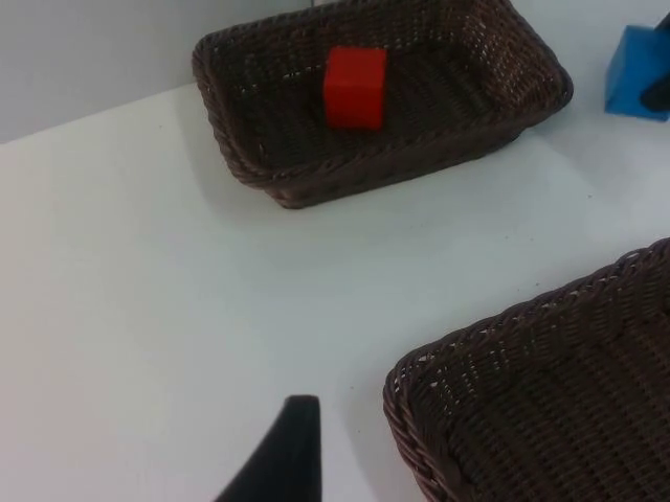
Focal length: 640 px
Range to pixel 549,181? Reply in plain English. -> Seen from the camera, pixel 549,181 lies at a depth of 56.6 centimetres.
From this vantage point, how far off is pixel 529,366? Reply in plain English. -> Relative to the camera, pixel 529,366 sits at a depth of 44.9 centimetres.
Am I right that pixel 160,409 is closer to the camera than pixel 291,470, or not? Yes or no? -> No.
Which is the more faraway one, pixel 313,46 or pixel 363,344? Reply in plain English. -> Comparing pixel 363,344 and pixel 313,46, the more distant object is pixel 313,46.
Now find how far pixel 160,409 is from pixel 291,470. Reply in plain English. -> The straight-line distance between pixel 291,470 and pixel 160,409 is 39.5 centimetres.
How far off is pixel 489,232 from whoever took this picture? Reply in plain English. -> The camera depth at pixel 489,232 is 53.7 centimetres.
